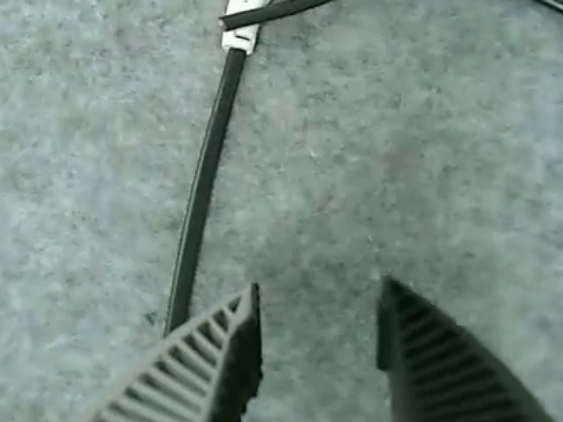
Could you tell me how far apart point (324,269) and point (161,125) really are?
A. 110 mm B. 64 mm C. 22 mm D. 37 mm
B
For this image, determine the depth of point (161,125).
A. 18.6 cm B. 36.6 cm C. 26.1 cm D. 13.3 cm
A
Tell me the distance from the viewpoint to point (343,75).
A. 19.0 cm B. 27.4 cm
A
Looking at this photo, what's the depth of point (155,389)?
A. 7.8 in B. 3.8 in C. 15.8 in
B
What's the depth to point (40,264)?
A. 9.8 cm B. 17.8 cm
B
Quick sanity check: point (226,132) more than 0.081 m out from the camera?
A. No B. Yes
B
